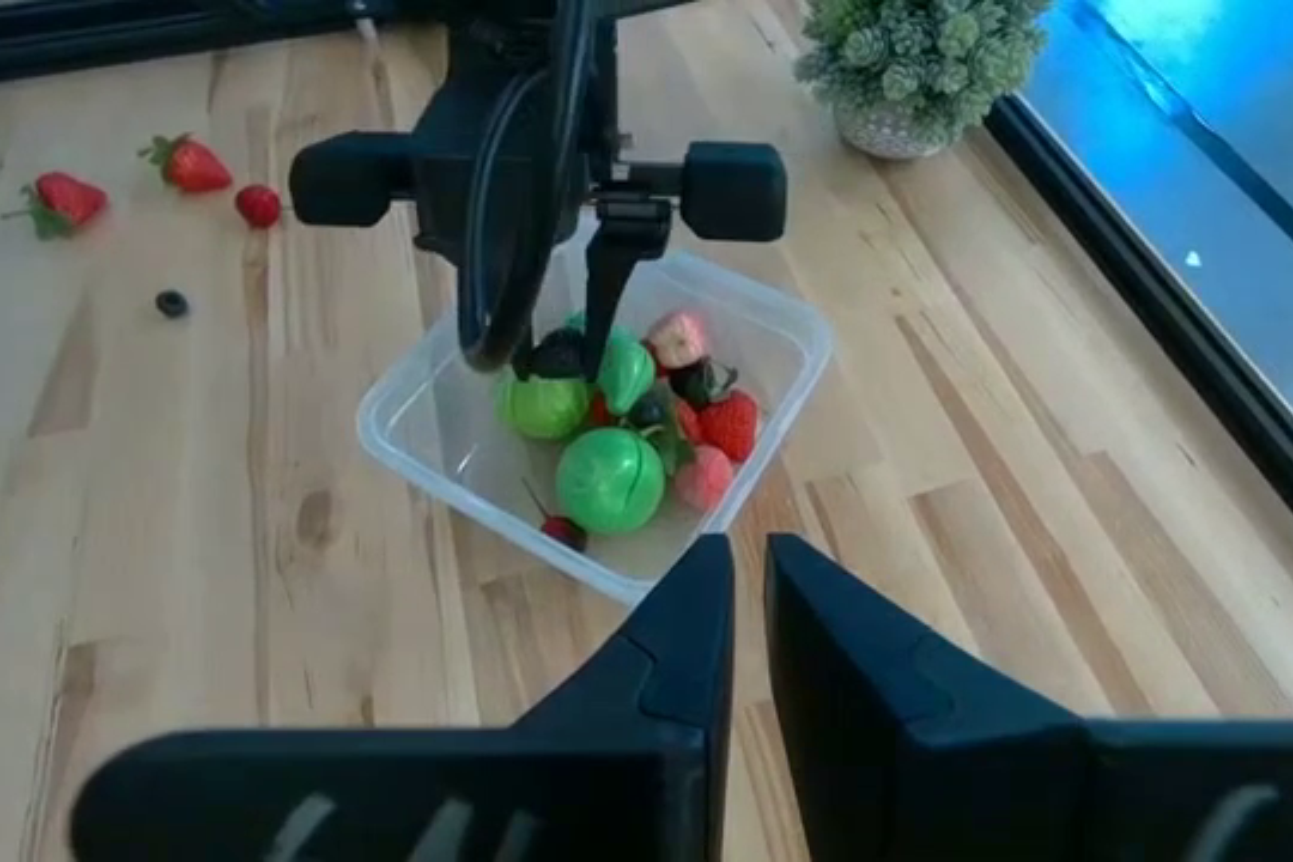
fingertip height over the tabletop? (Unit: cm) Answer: 25.2 centimetres
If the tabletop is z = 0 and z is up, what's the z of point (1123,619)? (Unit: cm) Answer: 0.0 centimetres
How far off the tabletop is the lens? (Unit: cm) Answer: 35.2 centimetres
